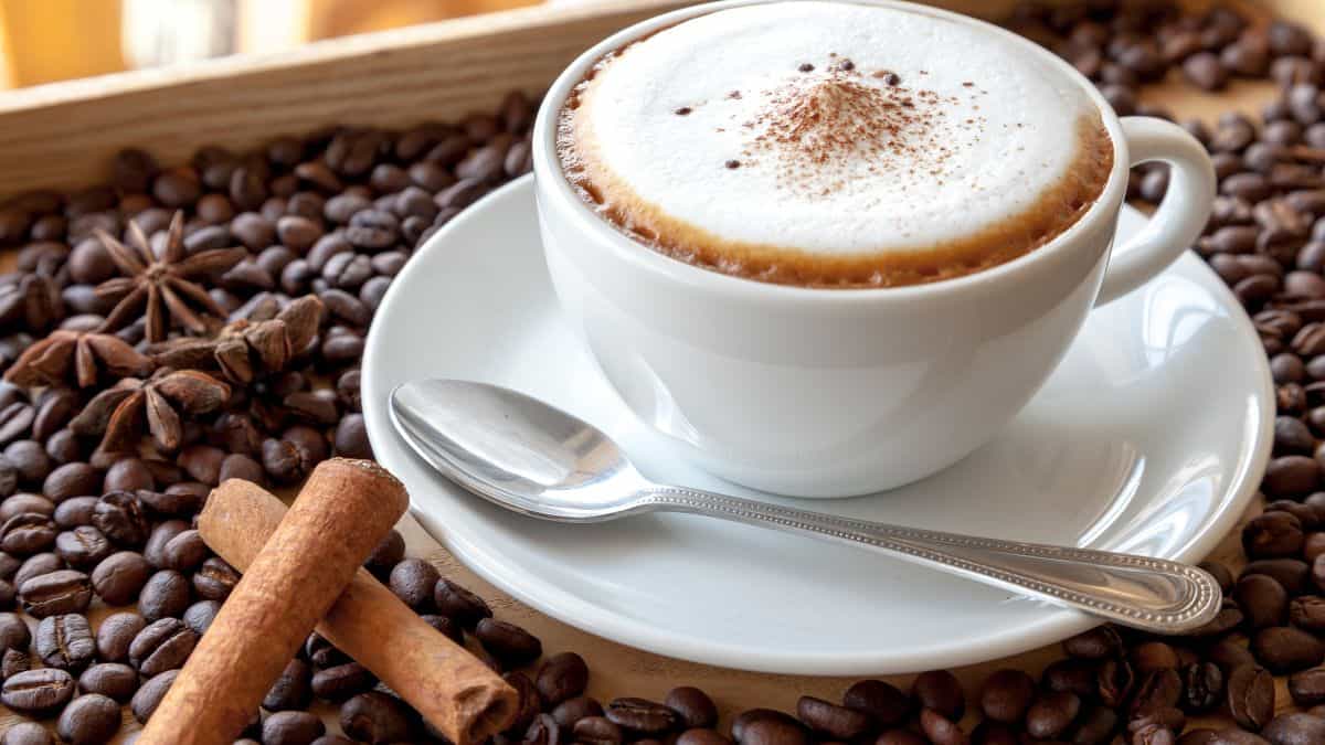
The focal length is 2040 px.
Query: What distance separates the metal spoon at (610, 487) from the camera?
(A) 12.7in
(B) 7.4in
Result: A
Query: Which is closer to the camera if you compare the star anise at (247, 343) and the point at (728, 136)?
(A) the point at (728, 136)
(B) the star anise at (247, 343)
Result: A
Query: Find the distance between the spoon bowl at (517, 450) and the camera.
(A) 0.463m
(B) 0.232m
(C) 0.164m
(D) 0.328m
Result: D
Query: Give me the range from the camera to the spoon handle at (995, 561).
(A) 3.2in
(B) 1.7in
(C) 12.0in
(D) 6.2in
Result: C
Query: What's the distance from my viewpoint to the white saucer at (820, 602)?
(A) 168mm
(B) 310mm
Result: B
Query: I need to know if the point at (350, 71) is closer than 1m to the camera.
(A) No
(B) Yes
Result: B
